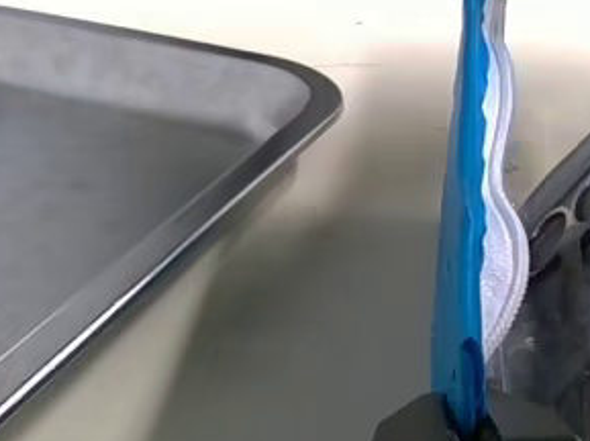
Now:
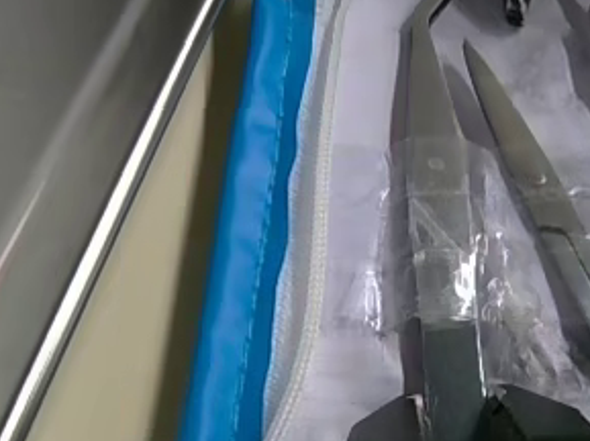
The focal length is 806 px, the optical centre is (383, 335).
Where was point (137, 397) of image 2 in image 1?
[142, 381]
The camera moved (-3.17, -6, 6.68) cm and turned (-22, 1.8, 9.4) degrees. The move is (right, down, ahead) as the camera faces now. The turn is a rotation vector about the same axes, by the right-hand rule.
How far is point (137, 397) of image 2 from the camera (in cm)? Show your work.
In image 1: (142, 381)
Lens distortion: small
Corrected for the turn = (142, 381) rotated by (22, -1.8, -9.4) degrees = (88, 107)
Shift in y = 107 - 397 = -290 px
Pixels from centre = 107 - 335 = -228 px
Depth = (focal length * move down - pixels from centre * move ahead) / shift = (806 * (-6) - (-228) * 6.68) / (-290) = (-4836 - (-1523.04)) / (-290) = -3312.96 / (-290) = 11.4 cm
